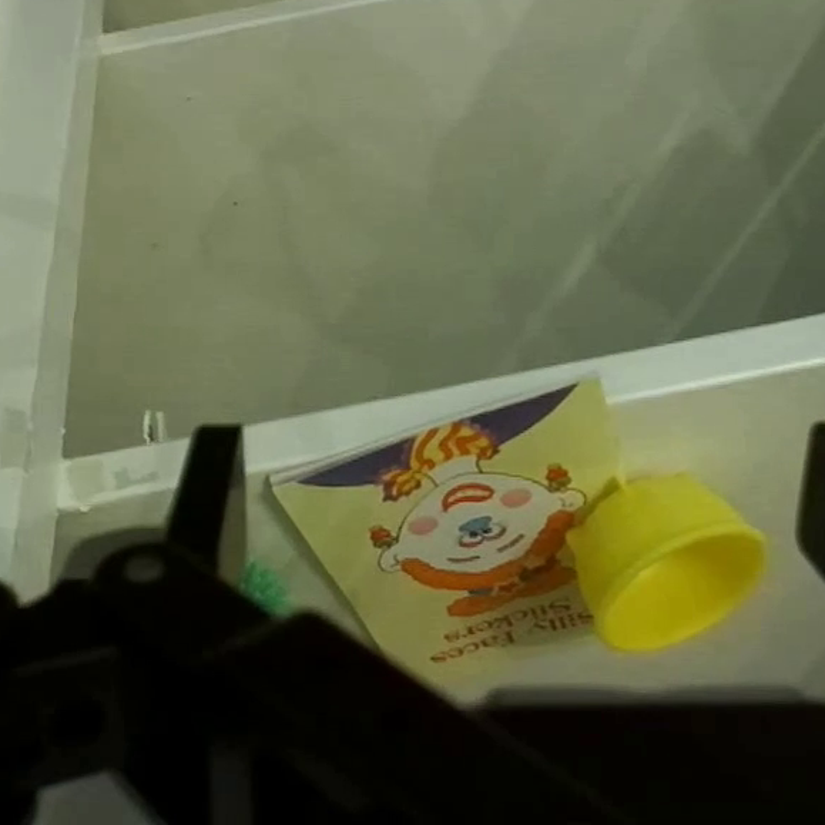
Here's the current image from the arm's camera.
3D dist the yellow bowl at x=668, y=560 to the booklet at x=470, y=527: 6.3 cm.
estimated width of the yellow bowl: 5.5 cm.
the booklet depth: 34.4 cm.
